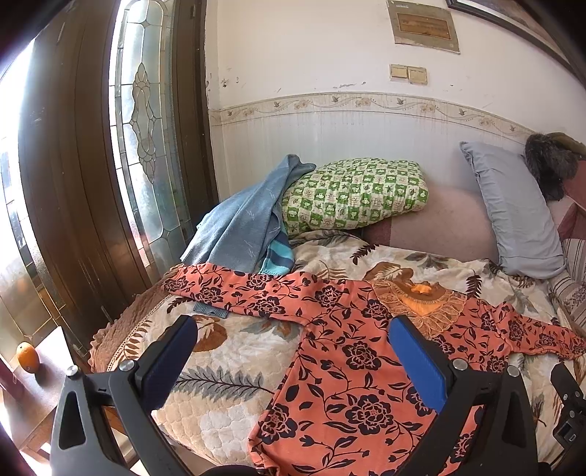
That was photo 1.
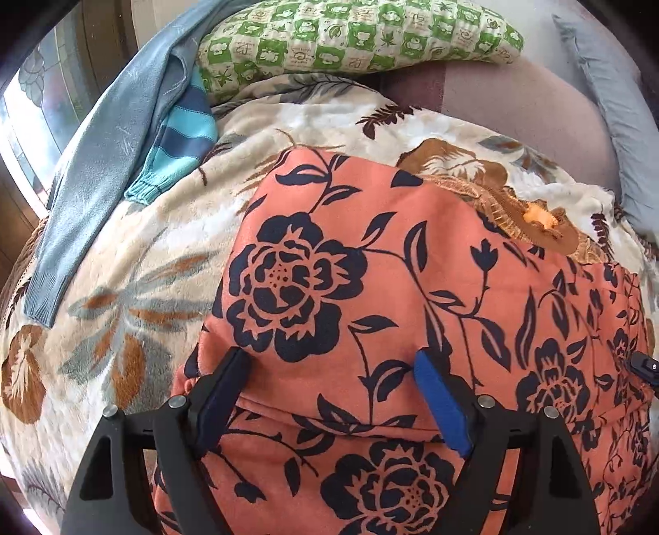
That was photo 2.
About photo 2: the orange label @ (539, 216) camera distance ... 7.1 in
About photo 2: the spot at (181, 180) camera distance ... 8.0 in
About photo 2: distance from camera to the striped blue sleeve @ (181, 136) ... 9.5 in
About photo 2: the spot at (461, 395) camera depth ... 2.9 in
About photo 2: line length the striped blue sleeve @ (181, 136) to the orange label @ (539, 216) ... 16.6 in
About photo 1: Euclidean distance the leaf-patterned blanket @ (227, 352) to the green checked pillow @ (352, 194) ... 23.1 in
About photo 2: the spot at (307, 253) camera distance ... 5.2 in
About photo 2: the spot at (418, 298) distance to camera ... 4.9 in
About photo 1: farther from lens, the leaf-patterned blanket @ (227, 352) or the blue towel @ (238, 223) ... the blue towel
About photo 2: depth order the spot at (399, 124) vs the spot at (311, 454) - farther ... the spot at (399, 124)
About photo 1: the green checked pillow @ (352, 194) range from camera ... 27.6 in
